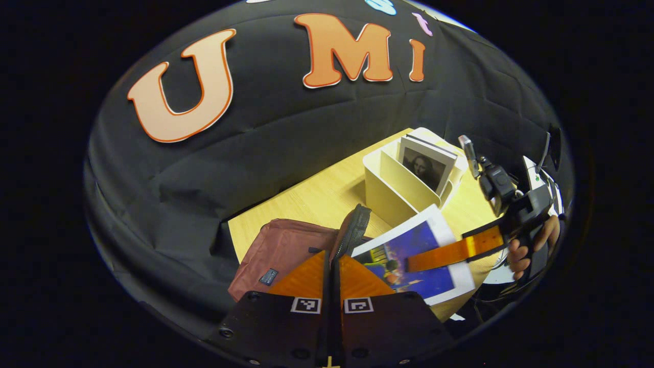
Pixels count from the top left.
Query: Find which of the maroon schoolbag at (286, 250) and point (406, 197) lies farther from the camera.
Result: point (406, 197)
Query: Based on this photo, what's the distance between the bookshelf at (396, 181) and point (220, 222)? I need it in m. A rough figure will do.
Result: 0.67 metres
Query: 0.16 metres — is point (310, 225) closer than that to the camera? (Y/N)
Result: N
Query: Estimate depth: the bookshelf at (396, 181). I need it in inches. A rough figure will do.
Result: 19 inches
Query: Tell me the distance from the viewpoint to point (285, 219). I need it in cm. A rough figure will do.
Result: 40 centimetres
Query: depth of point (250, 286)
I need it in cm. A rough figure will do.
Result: 27 centimetres
